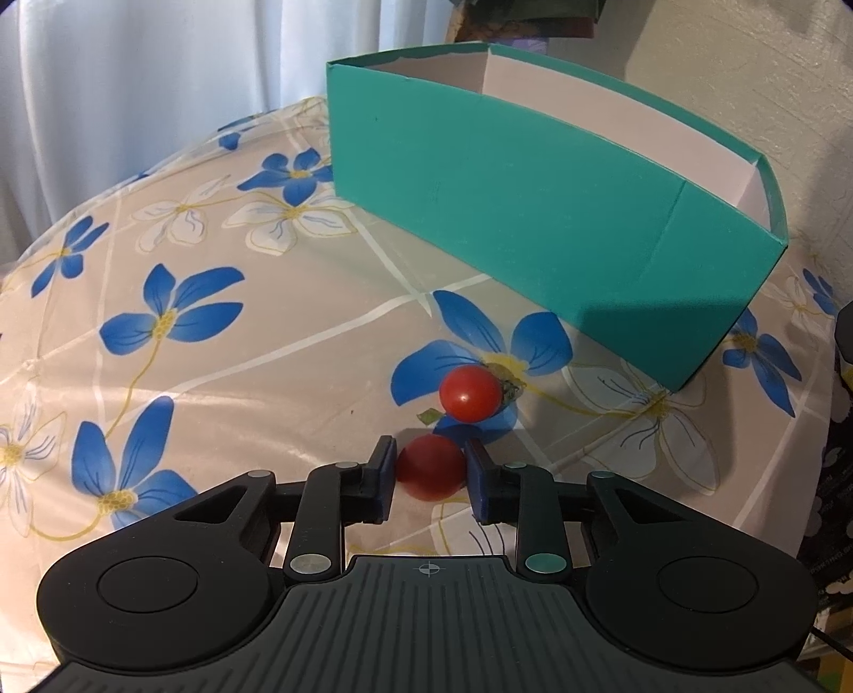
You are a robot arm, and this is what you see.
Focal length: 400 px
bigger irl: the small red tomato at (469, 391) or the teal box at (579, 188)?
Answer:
the teal box
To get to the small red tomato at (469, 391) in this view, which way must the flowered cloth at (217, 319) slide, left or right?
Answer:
right
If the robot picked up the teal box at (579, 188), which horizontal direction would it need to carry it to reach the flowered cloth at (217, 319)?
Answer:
left
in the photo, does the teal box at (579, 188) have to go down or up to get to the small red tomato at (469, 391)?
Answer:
down
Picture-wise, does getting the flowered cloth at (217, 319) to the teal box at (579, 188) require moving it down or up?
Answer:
up
